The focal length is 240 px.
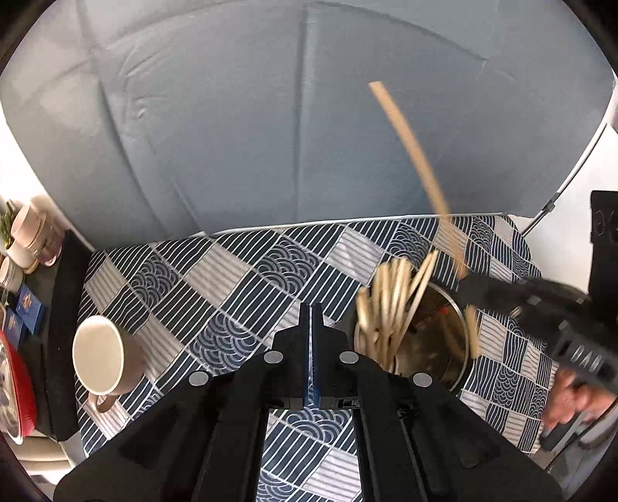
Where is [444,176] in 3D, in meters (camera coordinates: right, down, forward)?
(0.216, -0.118, 0.318)

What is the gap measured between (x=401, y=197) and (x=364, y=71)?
0.22 m

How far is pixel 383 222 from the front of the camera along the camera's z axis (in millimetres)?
398

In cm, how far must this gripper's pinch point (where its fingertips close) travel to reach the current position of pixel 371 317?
4.4

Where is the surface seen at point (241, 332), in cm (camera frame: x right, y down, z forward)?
(-8.4, 10.3, 28.2)

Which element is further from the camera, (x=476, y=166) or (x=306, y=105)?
(x=476, y=166)

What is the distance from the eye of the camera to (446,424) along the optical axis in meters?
0.04

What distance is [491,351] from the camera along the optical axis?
290mm

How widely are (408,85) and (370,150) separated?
95 mm

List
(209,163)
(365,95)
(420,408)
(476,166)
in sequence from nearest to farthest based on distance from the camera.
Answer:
(420,408), (365,95), (209,163), (476,166)

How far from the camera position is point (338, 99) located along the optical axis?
0.645 feet

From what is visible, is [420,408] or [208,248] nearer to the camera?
[420,408]

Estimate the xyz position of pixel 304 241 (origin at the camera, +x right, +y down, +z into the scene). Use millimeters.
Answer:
(-5, -15, 362)

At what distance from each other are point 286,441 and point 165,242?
1.104 feet

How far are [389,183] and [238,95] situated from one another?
0.23m

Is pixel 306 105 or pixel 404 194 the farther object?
pixel 404 194

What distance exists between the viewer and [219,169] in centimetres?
24.8

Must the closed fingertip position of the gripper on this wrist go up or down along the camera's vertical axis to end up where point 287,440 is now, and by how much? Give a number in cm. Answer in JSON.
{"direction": "down", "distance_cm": 19.0}

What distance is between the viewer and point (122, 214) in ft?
0.86

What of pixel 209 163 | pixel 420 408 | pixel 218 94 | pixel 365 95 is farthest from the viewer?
pixel 209 163

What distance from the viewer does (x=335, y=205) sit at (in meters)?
0.35

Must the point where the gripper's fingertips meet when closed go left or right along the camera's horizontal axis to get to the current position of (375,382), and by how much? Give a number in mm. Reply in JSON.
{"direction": "right", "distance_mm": 21}

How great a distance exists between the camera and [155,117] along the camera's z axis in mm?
169

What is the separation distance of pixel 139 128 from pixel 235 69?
0.377ft

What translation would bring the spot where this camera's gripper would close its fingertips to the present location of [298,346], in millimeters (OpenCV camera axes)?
(-3, 3, -41)

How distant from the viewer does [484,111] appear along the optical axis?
0.21 m
